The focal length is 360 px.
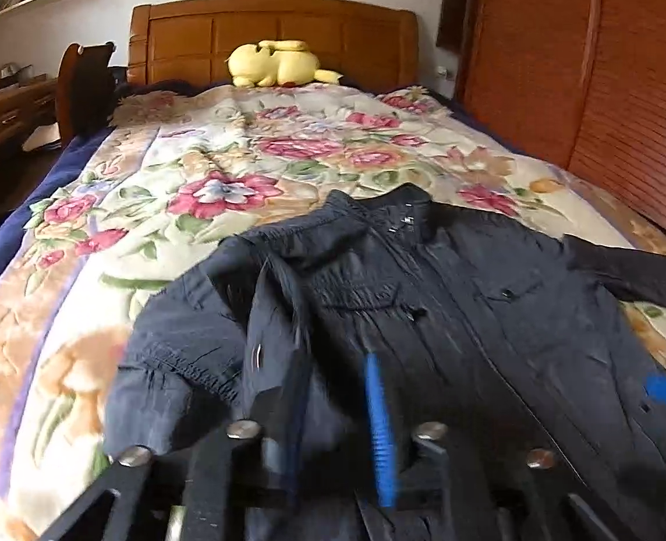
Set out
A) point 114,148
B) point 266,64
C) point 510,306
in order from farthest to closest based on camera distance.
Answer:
1. point 266,64
2. point 114,148
3. point 510,306

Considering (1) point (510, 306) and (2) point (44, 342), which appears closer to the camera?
(2) point (44, 342)

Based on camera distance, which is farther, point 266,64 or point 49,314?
point 266,64

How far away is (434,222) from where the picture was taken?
0.525m

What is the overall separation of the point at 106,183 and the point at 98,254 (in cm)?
31.6

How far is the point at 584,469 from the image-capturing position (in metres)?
0.211

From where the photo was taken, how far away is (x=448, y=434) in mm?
79

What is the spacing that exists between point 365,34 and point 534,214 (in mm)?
1392

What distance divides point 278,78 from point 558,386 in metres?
1.441

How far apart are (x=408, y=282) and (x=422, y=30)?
5.928ft

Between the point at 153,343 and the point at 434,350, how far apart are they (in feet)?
0.890

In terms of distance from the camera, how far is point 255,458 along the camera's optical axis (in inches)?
3.00

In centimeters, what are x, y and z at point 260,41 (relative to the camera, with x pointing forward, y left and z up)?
(140.9, 34.0, 106.1)

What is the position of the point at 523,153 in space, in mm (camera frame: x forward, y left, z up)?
(1081, -656, 409)

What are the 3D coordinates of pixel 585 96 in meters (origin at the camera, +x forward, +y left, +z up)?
(0.827, -0.785, 0.550)

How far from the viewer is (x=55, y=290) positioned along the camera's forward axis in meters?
0.368

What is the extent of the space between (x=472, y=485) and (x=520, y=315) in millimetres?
395

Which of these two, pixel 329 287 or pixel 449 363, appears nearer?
pixel 449 363

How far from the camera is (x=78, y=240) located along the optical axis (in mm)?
468

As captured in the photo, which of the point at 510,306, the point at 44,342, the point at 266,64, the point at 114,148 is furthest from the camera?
the point at 266,64

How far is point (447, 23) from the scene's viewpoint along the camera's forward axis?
59.64 inches

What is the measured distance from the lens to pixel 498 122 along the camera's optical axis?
4.159 ft

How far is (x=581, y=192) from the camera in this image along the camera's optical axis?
2.191ft
